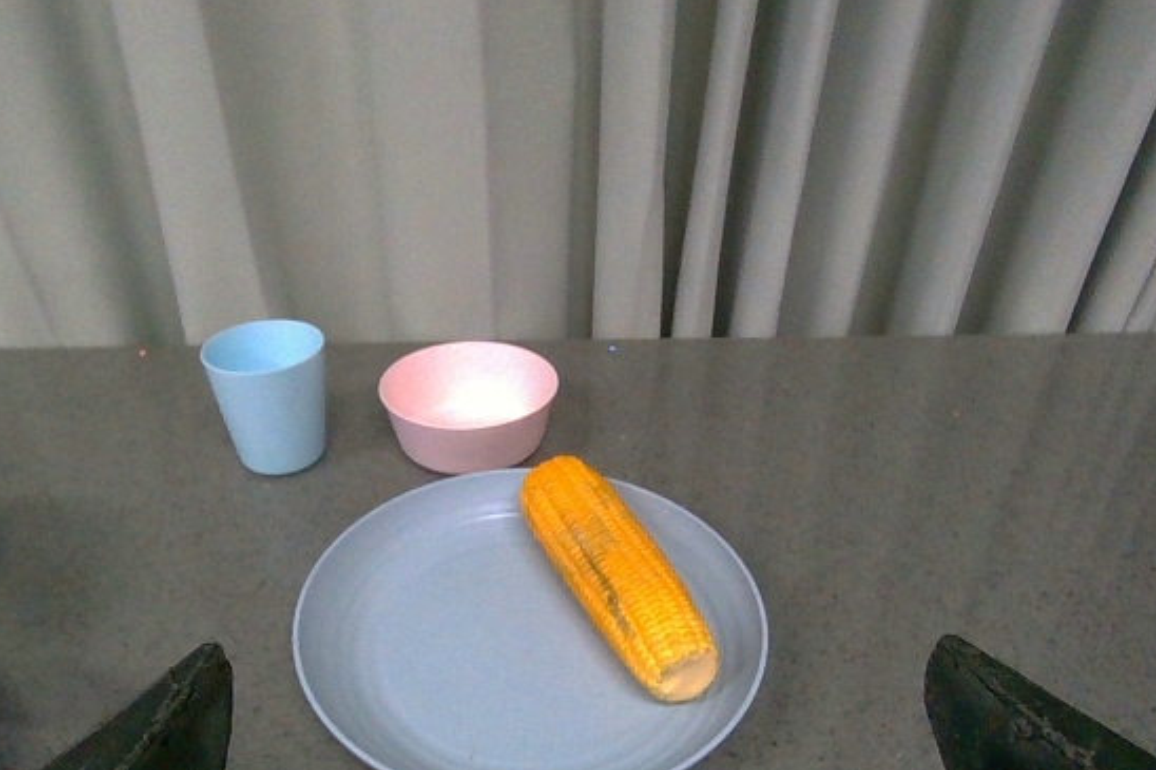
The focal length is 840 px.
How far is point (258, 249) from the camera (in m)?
0.67
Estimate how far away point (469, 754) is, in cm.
36.6
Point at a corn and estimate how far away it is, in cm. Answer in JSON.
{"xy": [602, 549], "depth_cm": 40.9}
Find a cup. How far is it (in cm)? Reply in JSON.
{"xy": [275, 395], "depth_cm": 51.1}
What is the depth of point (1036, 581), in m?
0.46
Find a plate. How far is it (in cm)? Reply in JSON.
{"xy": [452, 663], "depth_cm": 40.9}
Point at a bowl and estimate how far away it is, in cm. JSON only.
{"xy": [467, 401], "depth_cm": 60.9}
